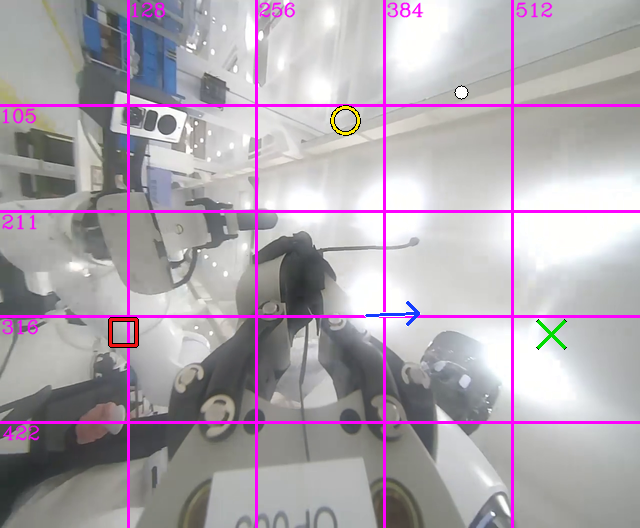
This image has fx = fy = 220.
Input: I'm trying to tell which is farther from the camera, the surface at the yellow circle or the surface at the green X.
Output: surface at the yellow circle
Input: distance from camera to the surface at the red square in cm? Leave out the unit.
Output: 32
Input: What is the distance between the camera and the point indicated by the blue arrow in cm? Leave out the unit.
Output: 401
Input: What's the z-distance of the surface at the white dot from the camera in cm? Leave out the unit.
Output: 306
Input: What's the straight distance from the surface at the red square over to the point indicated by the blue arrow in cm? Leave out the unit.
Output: 440
